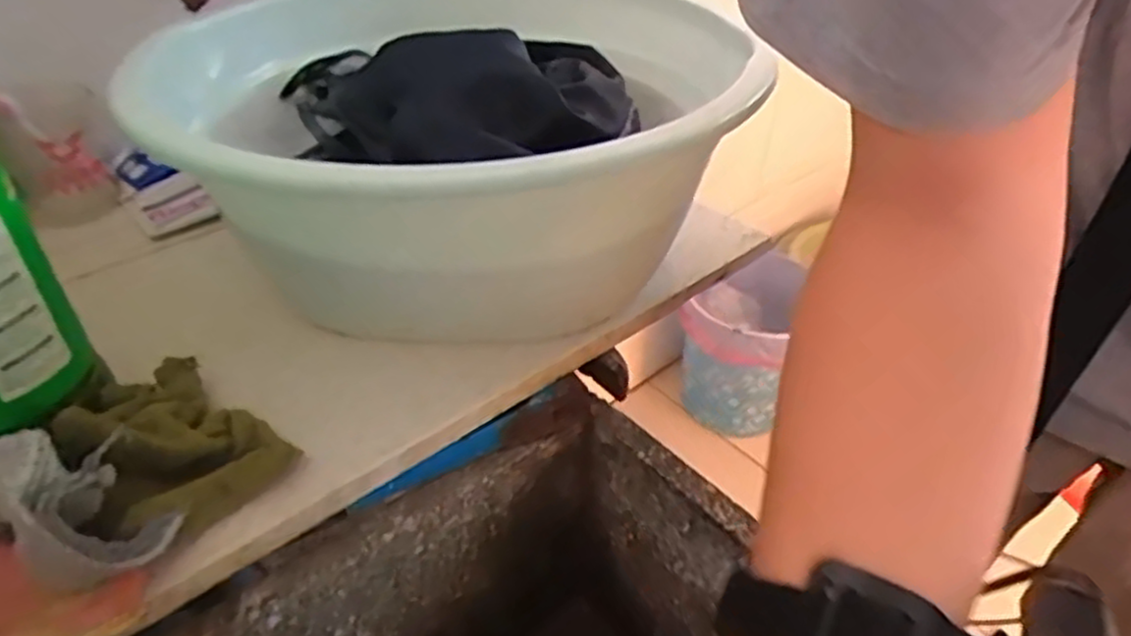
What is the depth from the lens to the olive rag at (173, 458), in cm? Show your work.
Edge pixels: (80, 530), (297, 450)
True span across the line of sight ~ 10.7 cm
Span in the image = sqrt((297 - 80)**2 + (530 - 450)**2) = 231 px
Focal length ~ 750 px
Depth = focal length * true span / span in the image = 750 * 10.7 / 231 = 34.7 cm
